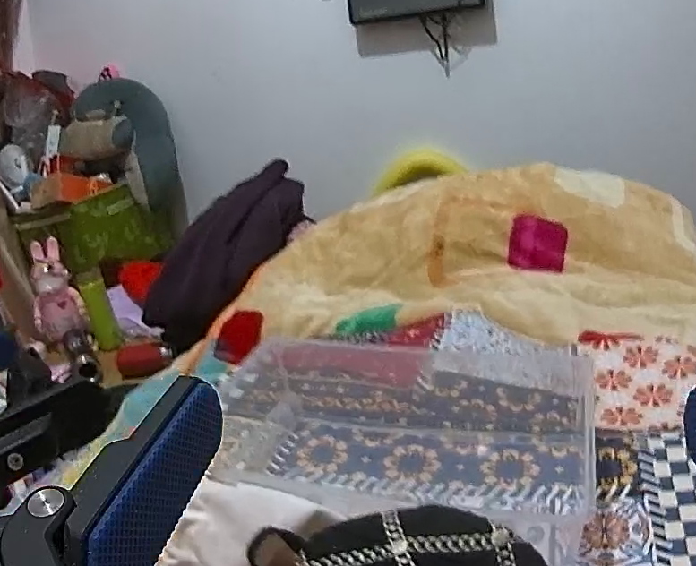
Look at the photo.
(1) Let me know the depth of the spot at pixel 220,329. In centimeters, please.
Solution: 85 centimeters
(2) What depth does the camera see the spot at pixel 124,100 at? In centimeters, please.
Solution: 178 centimeters
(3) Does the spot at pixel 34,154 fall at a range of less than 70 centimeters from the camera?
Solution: No
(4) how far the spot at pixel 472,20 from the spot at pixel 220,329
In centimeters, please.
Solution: 111 centimeters
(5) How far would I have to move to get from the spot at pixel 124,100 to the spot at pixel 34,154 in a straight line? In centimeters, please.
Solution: 43 centimeters
